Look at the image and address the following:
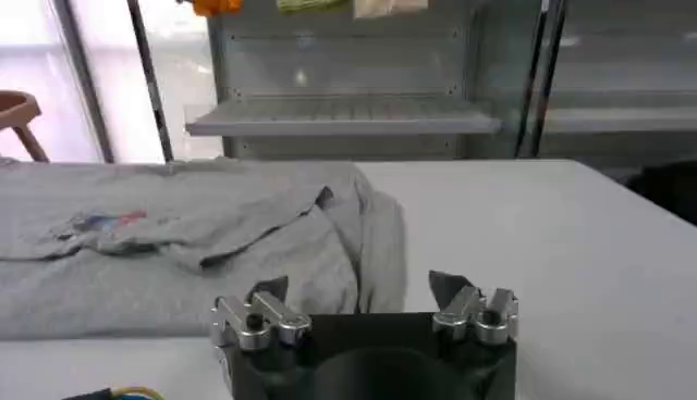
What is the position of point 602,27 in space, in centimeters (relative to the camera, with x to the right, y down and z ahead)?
(86.1, -61.7, 122.7)

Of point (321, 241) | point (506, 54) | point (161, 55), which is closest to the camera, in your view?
point (321, 241)

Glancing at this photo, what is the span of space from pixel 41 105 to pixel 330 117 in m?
1.517

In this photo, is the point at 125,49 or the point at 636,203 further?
the point at 125,49

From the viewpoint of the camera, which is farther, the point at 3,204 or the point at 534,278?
the point at 3,204

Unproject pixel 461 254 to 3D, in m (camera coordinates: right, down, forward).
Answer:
(0.092, 0.041, 0.306)

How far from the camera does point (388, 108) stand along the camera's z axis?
1.157 m

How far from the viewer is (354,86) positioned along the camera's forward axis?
1.349 meters

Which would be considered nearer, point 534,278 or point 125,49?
point 534,278

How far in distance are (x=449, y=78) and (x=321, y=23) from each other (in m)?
0.499

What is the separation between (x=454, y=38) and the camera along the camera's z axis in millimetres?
1269

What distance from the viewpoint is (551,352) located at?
21.1 centimetres

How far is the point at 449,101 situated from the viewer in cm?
125.7

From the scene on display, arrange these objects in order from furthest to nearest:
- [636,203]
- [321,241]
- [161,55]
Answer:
[161,55], [636,203], [321,241]

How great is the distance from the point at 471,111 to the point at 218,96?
0.921m

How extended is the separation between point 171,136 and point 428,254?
3.044 feet

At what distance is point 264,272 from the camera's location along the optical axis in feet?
0.941

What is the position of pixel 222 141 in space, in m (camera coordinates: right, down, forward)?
(-0.500, -0.251, 1.384)

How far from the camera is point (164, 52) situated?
4.151 feet

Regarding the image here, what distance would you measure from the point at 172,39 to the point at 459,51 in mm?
1021

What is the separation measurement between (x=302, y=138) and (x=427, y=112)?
1.659 ft

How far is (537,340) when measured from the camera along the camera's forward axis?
21.9 centimetres

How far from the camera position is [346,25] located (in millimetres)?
1257
